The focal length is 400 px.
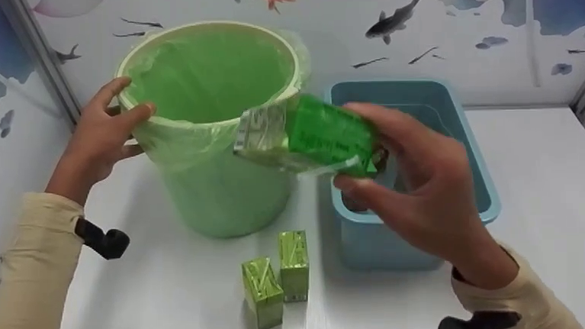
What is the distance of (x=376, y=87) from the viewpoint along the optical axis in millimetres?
728

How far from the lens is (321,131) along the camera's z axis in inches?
10.32

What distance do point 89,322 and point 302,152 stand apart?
54.5 cm

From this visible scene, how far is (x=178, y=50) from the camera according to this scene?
68.4 centimetres

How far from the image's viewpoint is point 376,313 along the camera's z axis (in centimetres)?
62.4

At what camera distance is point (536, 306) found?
33.8 cm

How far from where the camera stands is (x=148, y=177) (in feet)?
2.718

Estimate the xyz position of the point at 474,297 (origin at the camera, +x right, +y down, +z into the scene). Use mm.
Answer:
(160, 117, 349)

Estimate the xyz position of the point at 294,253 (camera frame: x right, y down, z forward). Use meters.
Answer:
(0.003, 0.127, 0.571)

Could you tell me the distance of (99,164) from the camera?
464 mm

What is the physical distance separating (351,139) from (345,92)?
469 millimetres

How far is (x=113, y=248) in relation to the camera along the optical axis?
1.420 feet

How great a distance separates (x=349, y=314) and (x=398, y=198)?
15.95 inches

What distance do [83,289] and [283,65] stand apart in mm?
490

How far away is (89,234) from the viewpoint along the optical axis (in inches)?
16.45

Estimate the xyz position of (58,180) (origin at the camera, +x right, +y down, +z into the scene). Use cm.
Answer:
(-24.5, 1.7, 42.3)

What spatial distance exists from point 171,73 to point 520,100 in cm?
81.1
